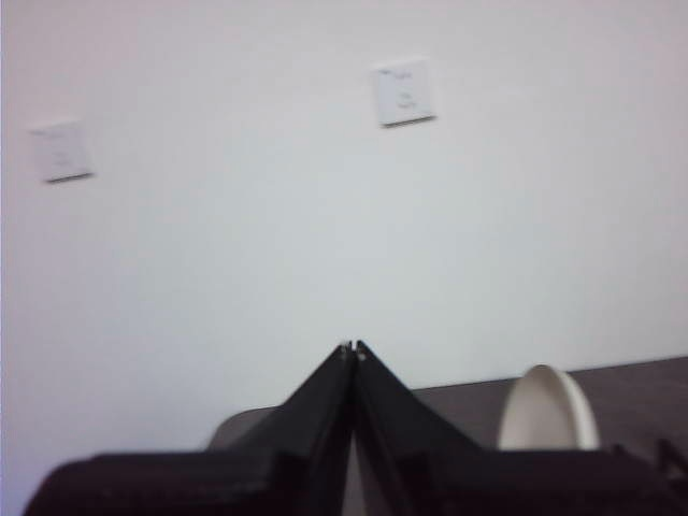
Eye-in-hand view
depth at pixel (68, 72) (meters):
0.797
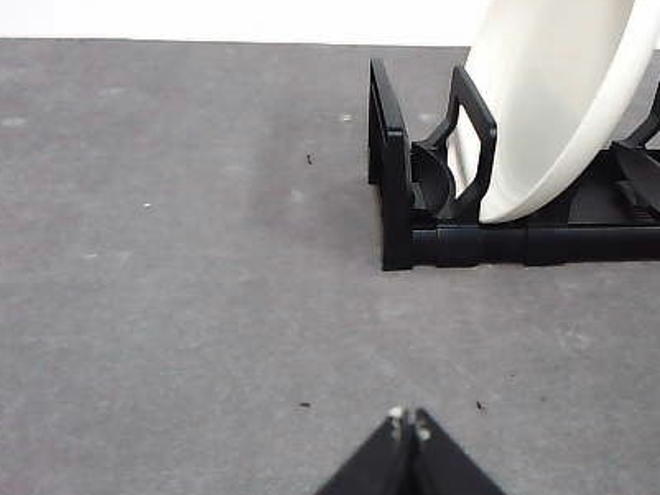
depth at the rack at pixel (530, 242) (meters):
0.395
